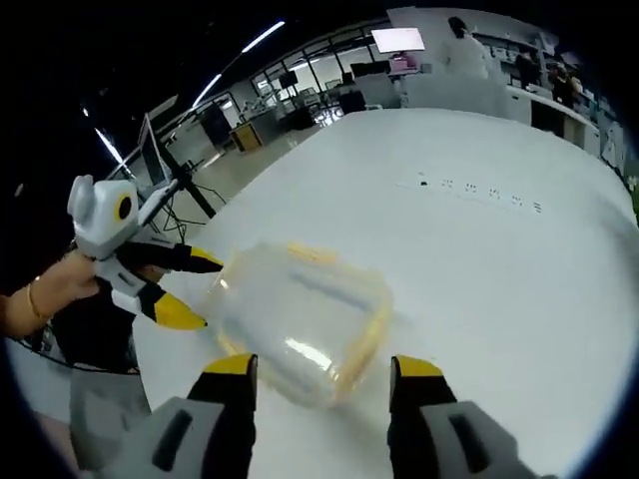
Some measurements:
Tell me the distance from the viewpoint to the surface at x=237, y=240. Measure in millimetres. A rough figure will do. Answer: It's 398mm away.
What is the distance between the camera and the surface at x=223, y=258, in millimetres? A rough figure will do. Answer: I'd say 376mm.
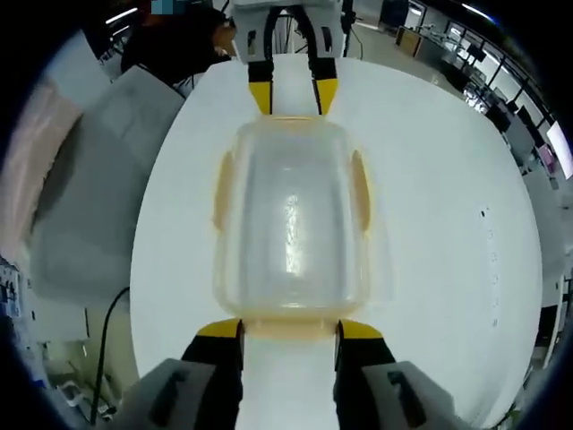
Tell me the distance from the viewpoint to the surface at x=331, y=257. Measure in millimetres. A rough figure will do. Answer: It's 174mm away.
What is the distance between the camera and the surface at x=272, y=332, in millimetres? A rough figure will do. Answer: I'd say 108mm.
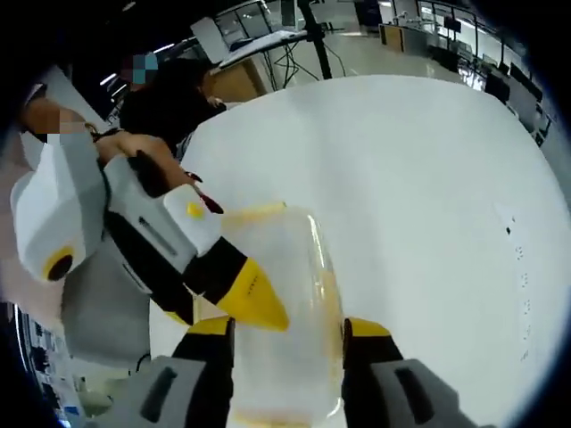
Tell me the distance from the viewpoint to the surface at x=293, y=382. Measure in millimetres. A rough figure will do. Answer: It's 150mm away.
What is the distance between the camera and the surface at x=310, y=78, in millimetres? A rough figure will do. Answer: I'd say 1805mm.
